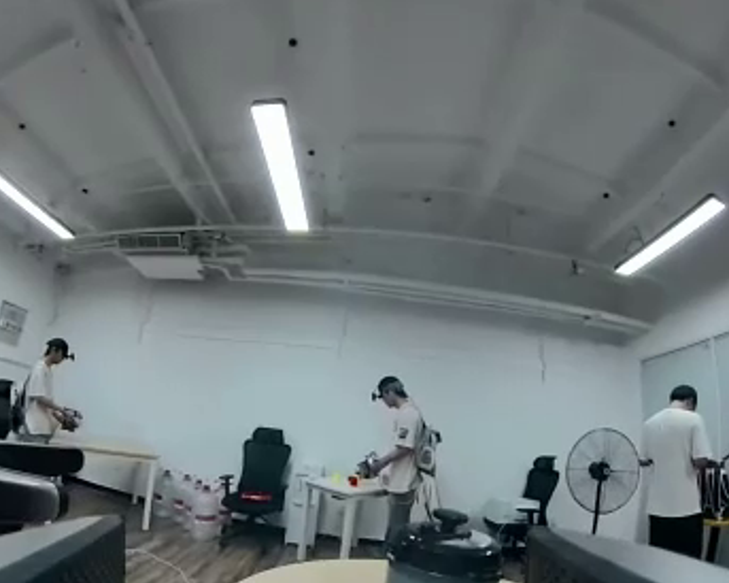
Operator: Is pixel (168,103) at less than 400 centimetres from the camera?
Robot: yes
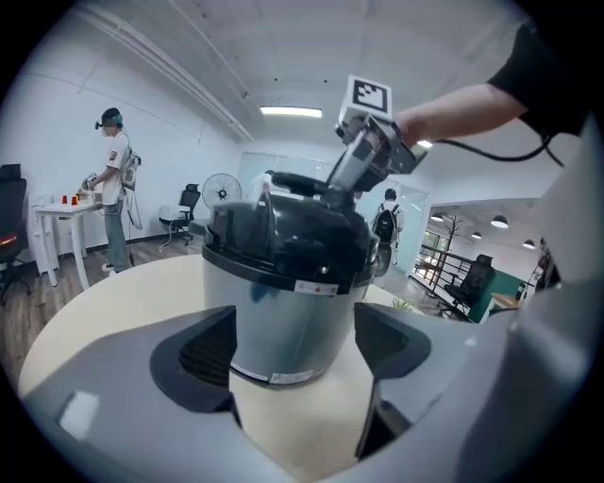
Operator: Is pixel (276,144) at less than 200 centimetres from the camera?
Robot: no
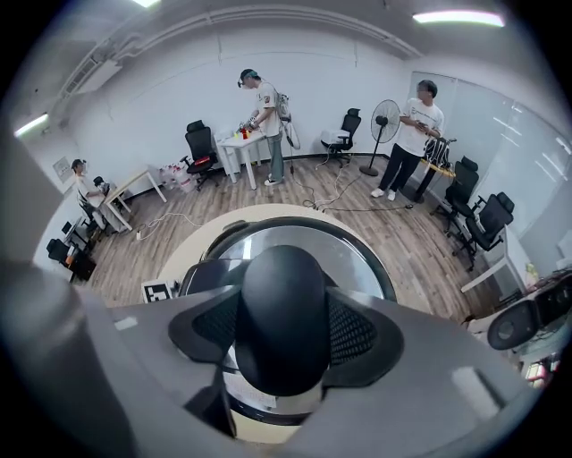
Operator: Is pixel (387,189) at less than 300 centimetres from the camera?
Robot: yes
